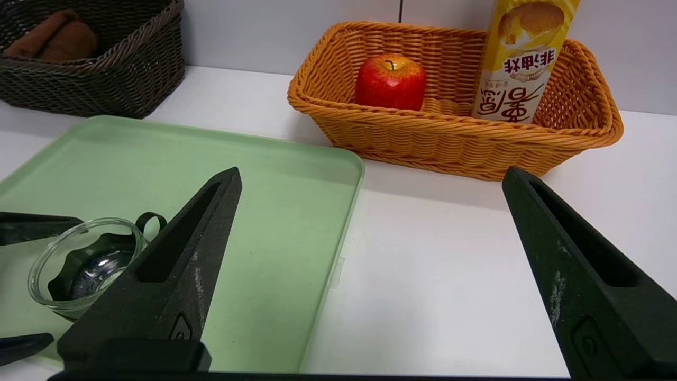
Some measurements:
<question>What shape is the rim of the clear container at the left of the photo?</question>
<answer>Round</answer>
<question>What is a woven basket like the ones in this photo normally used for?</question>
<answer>Holding or storing items</answer>
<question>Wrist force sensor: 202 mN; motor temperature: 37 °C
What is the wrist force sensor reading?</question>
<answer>202 mN</answer>
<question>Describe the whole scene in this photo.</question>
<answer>A white table holds a green tray on the left, with a clear round container on it. Behind it are a dark woven basket with something brown inside and an orange-brown woven basket holding a red apple and a yellow package. Dark gripper jaws reach in from the bottom of the view, and another dark gripper is at the left edge near the clear container.</answer>
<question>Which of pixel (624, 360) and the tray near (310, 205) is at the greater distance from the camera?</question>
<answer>The tray near (310, 205)</answer>
